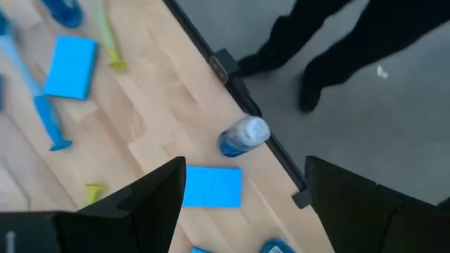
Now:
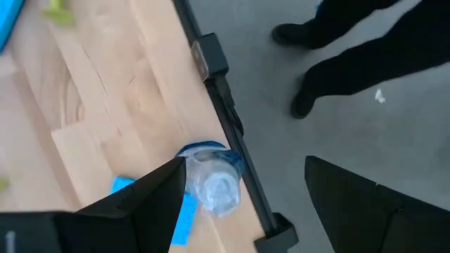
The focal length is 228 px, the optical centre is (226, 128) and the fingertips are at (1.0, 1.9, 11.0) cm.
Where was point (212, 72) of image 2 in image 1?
[230, 74]
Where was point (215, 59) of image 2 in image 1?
[229, 65]
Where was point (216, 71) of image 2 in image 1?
[232, 72]
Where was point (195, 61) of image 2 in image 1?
[214, 71]
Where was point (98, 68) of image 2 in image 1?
[148, 93]
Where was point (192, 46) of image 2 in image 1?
[210, 62]
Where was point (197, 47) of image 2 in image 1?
[215, 60]
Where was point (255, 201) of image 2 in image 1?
[285, 165]
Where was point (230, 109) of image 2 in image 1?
[247, 98]
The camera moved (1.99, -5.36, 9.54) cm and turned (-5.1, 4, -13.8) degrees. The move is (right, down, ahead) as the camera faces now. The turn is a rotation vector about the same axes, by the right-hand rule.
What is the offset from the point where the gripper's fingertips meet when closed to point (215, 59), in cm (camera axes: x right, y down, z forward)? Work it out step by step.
Same point in image 1: (229, 65)
Lens distortion: small
Without the rotation = (229, 65) rotated by (5.1, -4, 13.8) degrees = (231, 44)
Disparity in x = 231 - 215 = 16 px
Pixels from centre = 231 - 226 = 5 px
Depth = (focal length * move right - pixels from centre * move ahead) / disparity = (228 * 1.99 - 5 * 9.54) / 16 = (453.72 - 47.7) / 16 = 406.02 / 16 = 25.4 cm
Right of the camera = (x - centre x) * depth / focal length = (215 - 226) * 25.4 / 228 = -1.2 cm
Down from the camera = (y - centre y) * depth / focal length = (59 - 128) * 25.4 / 228 = -7.7 cm
From the fingertips = (right, down, depth) - fingertips = (-1.2, -7.7, 25.4) - (1.0, 1.9, 11.0) = (-2.2, -9.6, 14.4) cm
If I closed now, would that point be between the fingertips? no
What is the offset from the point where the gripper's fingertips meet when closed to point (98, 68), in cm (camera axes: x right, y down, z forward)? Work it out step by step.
Same point in image 1: (148, 93)
Lens distortion: small
Without the rotation = (148, 93) rotated by (5.1, -4, 13.8) degrees = (142, 50)
Disparity in x = 142 - 98 = 44 px
Pixels from centre = 142 - 226 = -84 px
Depth = (focal length * move right - pixels from centre * move ahead) / disparity = (228 * 1.99 - (-84) * 9.54) / 44 = (453.72 - (-801.36)) / 44 = 1255.08 / 44 = 28.5 cm
Right of the camera: about -16.2 cm
Down from the camera: about -7.6 cm
From the fingertips = (right, down, depth) - fingertips = (-16.2, -7.6, 28.5) - (1.0, 1.9, 11.0) = (-17.2, -9.5, 17.5) cm
If I closed now, would that point be between the fingertips? no
